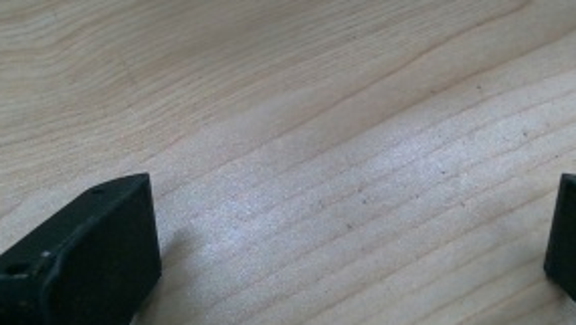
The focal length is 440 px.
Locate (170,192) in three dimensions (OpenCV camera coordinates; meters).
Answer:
(-0.029, 0.007, 0.109)

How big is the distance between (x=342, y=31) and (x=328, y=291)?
7.7 centimetres

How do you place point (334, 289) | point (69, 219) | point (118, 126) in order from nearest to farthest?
point (69, 219) < point (334, 289) < point (118, 126)

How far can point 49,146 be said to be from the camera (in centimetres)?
11.7

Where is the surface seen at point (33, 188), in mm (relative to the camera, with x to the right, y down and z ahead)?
(-63, 7, 111)

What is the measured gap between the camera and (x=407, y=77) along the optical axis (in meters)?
0.122

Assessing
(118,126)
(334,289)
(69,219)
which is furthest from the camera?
(118,126)

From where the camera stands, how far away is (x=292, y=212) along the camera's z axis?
10.5 centimetres

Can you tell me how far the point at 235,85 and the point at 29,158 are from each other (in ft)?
0.184

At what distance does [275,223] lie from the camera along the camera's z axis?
0.104m

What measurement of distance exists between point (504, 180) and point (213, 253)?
2.87 inches

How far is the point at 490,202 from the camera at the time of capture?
0.104 meters

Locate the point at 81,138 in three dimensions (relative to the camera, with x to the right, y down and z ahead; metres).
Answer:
(-0.054, -0.006, 0.117)

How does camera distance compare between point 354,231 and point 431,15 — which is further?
point 431,15

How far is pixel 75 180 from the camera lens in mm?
112

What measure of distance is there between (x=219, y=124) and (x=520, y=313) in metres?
0.085

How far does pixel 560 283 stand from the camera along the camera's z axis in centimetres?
9.0

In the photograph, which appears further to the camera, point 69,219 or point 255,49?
point 255,49

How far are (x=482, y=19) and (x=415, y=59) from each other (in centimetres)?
2.7

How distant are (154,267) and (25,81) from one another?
0.234 ft

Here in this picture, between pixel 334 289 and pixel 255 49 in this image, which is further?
pixel 255 49

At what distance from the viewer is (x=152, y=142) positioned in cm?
11.6

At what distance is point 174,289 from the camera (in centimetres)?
9.8
